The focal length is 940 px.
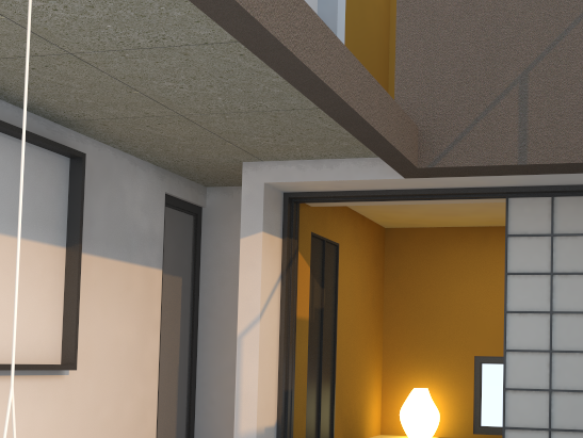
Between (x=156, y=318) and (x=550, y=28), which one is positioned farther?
(x=156, y=318)

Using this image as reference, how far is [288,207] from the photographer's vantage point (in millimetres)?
6792

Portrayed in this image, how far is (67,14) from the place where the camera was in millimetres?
3930

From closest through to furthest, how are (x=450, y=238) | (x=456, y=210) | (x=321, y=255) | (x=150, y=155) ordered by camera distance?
(x=150, y=155) → (x=321, y=255) → (x=456, y=210) → (x=450, y=238)

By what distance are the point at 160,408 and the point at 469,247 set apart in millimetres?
3673

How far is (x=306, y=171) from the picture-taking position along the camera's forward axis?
6382mm

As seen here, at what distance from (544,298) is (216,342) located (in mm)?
2579

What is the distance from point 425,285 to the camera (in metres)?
9.19

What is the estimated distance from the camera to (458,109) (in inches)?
227

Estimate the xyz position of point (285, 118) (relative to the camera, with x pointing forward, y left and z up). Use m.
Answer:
(5.36, 0.03, 0.55)

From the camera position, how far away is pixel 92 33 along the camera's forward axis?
414 cm

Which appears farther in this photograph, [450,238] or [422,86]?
[450,238]

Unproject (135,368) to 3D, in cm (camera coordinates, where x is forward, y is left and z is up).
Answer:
(643, 105, -101)

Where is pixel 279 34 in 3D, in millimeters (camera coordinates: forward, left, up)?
(3660, 39, 692)

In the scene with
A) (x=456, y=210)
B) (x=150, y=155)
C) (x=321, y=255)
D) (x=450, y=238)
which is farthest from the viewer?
(x=450, y=238)

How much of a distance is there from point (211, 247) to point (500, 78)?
2.79 metres

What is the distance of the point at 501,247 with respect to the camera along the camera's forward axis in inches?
354

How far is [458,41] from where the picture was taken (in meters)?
5.82

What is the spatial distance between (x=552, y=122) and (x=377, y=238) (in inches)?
148

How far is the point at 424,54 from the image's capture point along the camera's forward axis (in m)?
5.88

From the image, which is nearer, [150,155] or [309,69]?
[309,69]

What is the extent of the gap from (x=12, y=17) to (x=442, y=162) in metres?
2.71

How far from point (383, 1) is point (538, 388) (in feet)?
15.7
